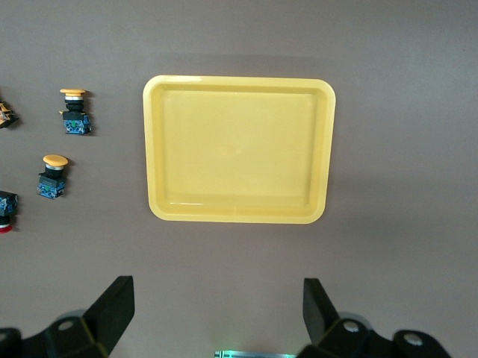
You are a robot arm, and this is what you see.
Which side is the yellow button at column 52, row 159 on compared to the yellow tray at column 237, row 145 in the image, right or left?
Left.
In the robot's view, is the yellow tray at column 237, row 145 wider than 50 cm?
No.
